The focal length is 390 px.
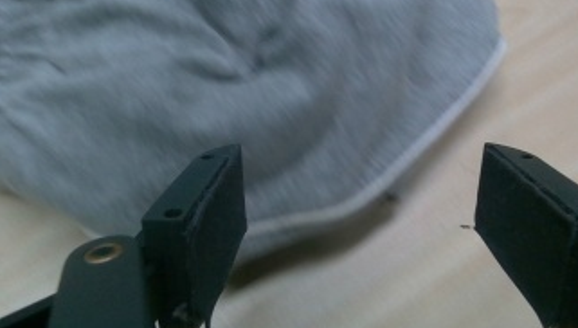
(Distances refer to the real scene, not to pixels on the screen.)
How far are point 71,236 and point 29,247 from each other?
0.014 meters

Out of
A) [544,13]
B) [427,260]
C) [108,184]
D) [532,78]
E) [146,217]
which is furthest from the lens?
[544,13]

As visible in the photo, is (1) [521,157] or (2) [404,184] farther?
(2) [404,184]

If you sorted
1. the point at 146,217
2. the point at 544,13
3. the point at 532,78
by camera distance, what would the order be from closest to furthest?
1. the point at 146,217
2. the point at 532,78
3. the point at 544,13

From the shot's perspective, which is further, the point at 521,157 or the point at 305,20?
the point at 305,20

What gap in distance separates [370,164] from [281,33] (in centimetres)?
5.6

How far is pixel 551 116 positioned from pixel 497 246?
0.449 feet

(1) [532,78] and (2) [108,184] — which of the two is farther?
(1) [532,78]

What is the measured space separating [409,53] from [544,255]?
104 millimetres

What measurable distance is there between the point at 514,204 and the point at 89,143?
0.426 ft

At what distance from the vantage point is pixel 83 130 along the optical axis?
138 millimetres

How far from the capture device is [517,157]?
85mm

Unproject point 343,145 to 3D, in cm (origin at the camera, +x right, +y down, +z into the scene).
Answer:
(1.8, -0.6, 13.0)

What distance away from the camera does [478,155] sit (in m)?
0.174

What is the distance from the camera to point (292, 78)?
0.131 meters

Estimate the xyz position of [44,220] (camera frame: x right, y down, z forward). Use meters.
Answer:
(-0.092, 0.021, 0.156)

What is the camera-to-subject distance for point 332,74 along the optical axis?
13.2 cm

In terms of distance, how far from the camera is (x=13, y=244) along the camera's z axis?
5.96 inches

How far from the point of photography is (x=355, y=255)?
15.1 cm

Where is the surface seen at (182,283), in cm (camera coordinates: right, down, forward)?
(-1.9, 2.1, 7.2)

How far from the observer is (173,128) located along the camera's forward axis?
0.127 metres

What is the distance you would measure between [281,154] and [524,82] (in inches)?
5.93

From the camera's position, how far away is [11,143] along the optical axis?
0.430 feet
